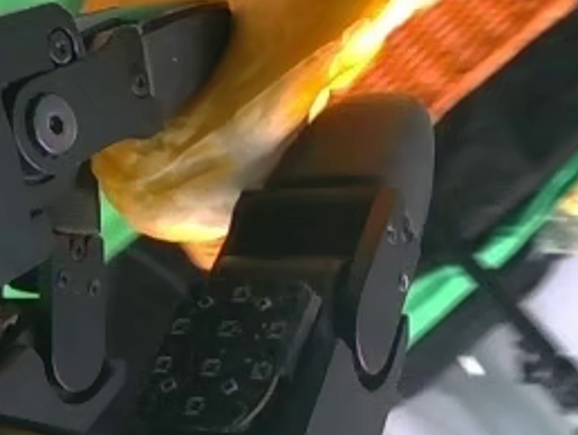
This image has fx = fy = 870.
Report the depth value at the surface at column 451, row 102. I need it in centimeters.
48.9
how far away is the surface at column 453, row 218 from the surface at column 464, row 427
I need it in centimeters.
91.1
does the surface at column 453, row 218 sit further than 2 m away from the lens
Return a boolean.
False
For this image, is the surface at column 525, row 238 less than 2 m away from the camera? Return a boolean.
True
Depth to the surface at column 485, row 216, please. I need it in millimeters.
907
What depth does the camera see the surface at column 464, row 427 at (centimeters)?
169.8
